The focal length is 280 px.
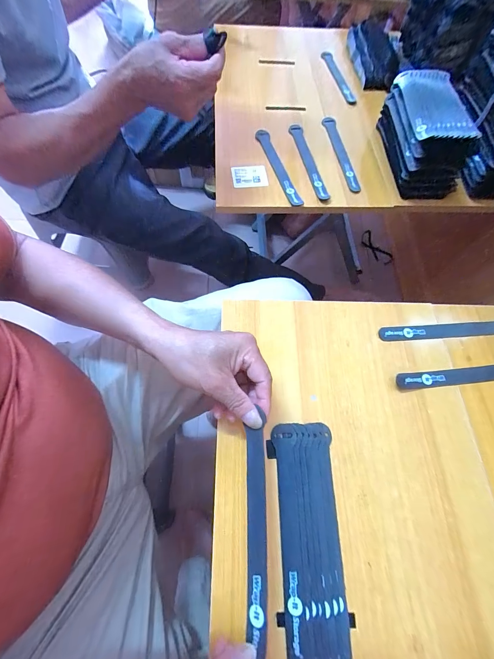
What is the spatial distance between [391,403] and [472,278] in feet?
2.94

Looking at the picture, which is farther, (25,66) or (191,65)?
(25,66)

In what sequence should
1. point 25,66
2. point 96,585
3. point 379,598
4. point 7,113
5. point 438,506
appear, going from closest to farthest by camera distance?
1. point 379,598
2. point 438,506
3. point 96,585
4. point 7,113
5. point 25,66

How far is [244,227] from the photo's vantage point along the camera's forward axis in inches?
41.66

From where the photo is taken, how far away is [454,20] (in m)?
0.55

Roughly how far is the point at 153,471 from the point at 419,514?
61.4 cm

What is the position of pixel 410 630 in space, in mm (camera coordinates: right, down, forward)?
(149, 274, 252)

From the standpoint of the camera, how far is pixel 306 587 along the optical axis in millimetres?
256

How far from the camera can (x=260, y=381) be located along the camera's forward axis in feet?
0.90

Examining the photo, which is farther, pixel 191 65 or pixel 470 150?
pixel 470 150

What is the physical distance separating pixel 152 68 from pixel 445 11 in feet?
2.11

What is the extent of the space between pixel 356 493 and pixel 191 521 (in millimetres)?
519

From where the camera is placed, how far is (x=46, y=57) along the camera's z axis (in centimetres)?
45.5

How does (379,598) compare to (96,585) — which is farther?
(96,585)

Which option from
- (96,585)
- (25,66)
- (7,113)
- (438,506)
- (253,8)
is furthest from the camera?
(253,8)

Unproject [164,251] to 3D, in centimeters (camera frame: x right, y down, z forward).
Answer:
(-21.1, -19.8, 70.4)

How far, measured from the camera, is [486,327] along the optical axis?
380mm

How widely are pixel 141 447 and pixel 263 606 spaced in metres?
0.24

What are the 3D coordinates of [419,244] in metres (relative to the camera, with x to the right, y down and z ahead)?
(0.602, -0.297, 0.966)

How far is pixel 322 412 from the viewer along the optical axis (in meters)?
0.33

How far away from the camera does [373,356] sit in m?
0.36

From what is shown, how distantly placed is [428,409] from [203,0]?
57.53 inches

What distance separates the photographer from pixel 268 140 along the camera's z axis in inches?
20.63
